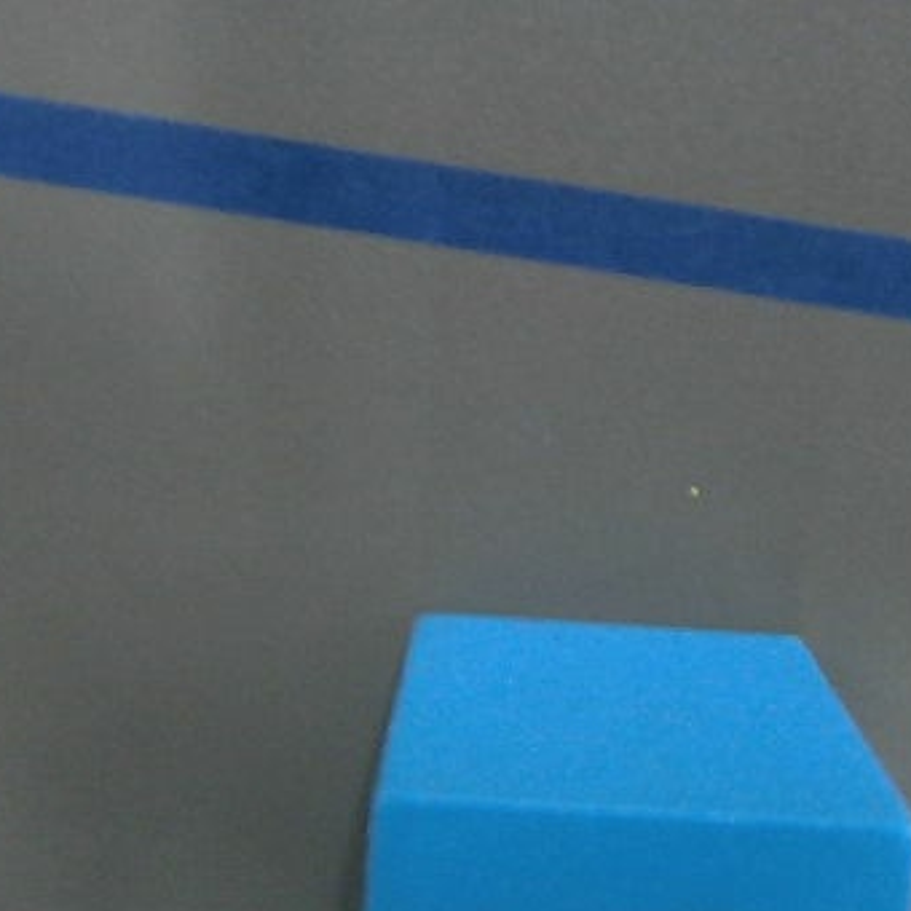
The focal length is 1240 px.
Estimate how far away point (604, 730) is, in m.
0.125
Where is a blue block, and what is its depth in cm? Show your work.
Pixel: (612, 802)
Endpoints: (376, 799), (901, 799)
Size in the image = 901 - 376 = 525 px
Actual size ≈ 4.8 cm
Distance from the camera = focal length * actual size / size in the image = 1240 * 4.8 / 525 = 11.3 cm
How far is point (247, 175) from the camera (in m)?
0.154
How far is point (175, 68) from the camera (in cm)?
15.2
